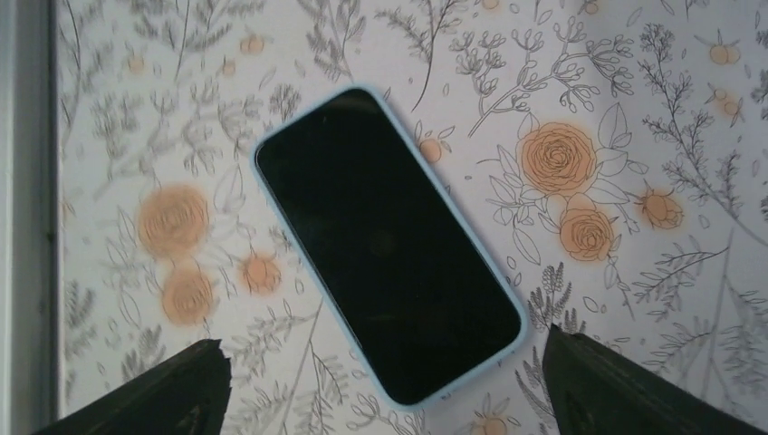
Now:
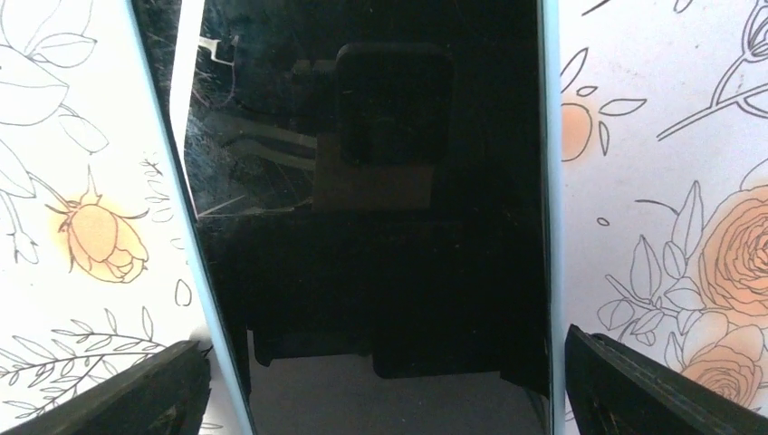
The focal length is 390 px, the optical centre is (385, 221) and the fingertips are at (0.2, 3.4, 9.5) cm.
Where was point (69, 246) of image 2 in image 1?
[248, 282]
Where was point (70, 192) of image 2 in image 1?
[245, 258]
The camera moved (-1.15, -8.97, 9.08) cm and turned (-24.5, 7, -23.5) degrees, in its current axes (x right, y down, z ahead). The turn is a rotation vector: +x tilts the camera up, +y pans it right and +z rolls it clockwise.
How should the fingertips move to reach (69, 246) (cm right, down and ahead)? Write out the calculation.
Same point in image 1: (248, 282)
Lens distortion: small
Corrected for the turn = (248, 282) rotated by (24.5, -7, 23.5) degrees = (204, 36)
Shift in y = 36 - 246 = -210 px
Pixels from centre = 36 - 221 = -185 px
Depth = (focal length * move down - pixels from centre * move ahead) / shift = (390 * (-8.97) - (-185) * 9.08) / (-210) = (-3498.3 - (-1679.8)) / (-210) = -1818.5 / (-210) = 8.7 cm
Right of the camera = (x - centre x) * depth / focal length = (69 - 385) * 8.7 / 390 = -7.0 cm
Down from the camera = (y - centre y) * depth / focal length = (246 - 221) * 8.7 / 390 = 0.6 cm
From the fingertips = (right, down, depth) - fingertips = (-7.0, 0.6, 8.7) - (0.2, 3.4, 9.5) = (-7.2, -2.8, -0.8) cm
Between the fingers? no
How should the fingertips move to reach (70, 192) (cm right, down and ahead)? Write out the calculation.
Same point in image 1: (245, 258)
Lens distortion: small
Corrected for the turn = (245, 258) rotated by (24.5, -7, 23.5) degrees = (207, 7)
Shift in y = 7 - 192 = -185 px
Pixels from centre = 7 - 221 = -214 px
Depth = (focal length * move down - pixels from centre * move ahead) / shift = (390 * (-8.97) - (-214) * 9.08) / (-185) = (-3498.3 - (-1943.12)) / (-185) = -1555.18 / (-185) = 8.4 cm
Right of the camera = (x - centre x) * depth / focal length = (70 - 385) * 8.4 / 390 = -6.8 cm
Down from the camera = (y - centre y) * depth / focal length = (192 - 221) * 8.4 / 390 = -0.6 cm
From the fingertips = (right, down, depth) - fingertips = (-6.8, -0.6, 8.4) - (0.2, 3.4, 9.5) = (-7.0, -4.0, -1.1) cm
Between the fingers? no
